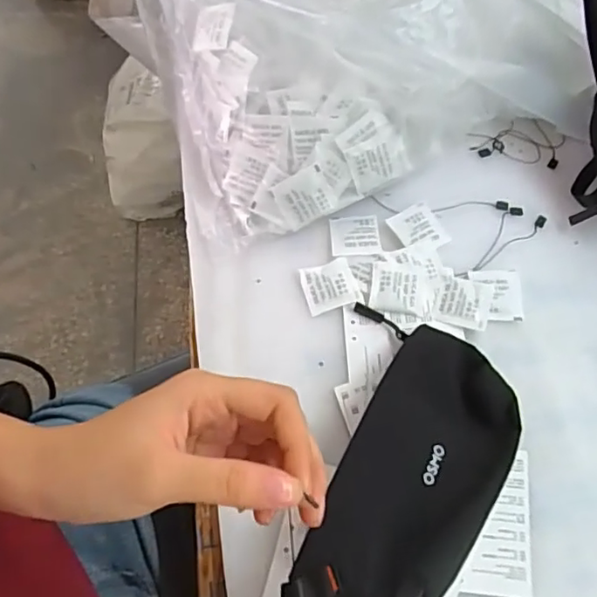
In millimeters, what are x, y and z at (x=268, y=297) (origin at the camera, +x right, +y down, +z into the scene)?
(-23, -1, 443)

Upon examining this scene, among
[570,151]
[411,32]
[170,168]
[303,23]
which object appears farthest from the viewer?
[170,168]

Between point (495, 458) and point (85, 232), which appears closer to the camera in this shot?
point (495, 458)

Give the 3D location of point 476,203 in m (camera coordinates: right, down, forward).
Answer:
(0.153, -0.082, 0.486)

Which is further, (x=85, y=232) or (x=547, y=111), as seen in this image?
(x=85, y=232)

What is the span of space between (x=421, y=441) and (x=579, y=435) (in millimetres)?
130

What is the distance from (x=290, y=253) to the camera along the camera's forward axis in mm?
458

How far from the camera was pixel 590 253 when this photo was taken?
466 millimetres

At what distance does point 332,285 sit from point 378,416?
4.62 inches

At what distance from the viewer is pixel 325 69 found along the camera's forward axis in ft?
1.462

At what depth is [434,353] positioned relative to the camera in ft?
1.295

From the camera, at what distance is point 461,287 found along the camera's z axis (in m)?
0.443

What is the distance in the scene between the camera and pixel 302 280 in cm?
44.6

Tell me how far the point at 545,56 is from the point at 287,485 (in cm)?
42.1

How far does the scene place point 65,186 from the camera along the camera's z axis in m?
1.450

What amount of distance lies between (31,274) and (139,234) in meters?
0.248

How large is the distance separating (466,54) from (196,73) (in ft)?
0.748

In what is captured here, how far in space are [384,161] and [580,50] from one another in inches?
8.01

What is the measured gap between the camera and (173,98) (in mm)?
535

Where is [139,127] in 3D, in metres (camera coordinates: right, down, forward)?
(-0.329, -0.355, 1.210)

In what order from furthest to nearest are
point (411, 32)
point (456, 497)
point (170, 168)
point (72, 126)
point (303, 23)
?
point (72, 126) > point (170, 168) > point (303, 23) > point (411, 32) > point (456, 497)

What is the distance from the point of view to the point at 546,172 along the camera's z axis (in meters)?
0.505

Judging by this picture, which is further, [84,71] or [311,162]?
[84,71]
